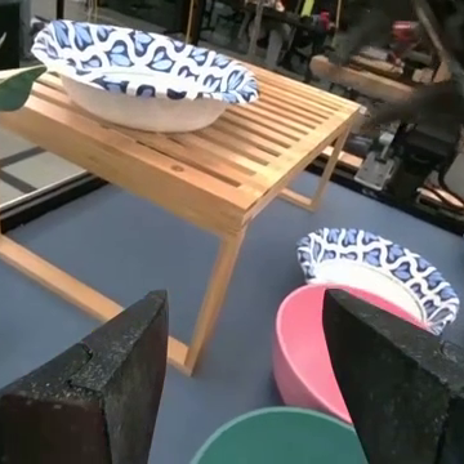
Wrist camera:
To bring the green bowl @ (275, 436) over to the blue-patterned bowl @ (347, 257), does the robot need to move it down or up in the image?
Up
What's the sideways direction that gets the gripper clear of the green bowl @ (275, 436)?
Left
Would carrying the green bowl @ (275, 436) to the blue-patterned bowl @ (347, 257) move it farther from the camera or closer to the camera?
Farther
Is rightward gripper motion going to take it toward the blue-patterned bowl @ (347, 257)?
Yes
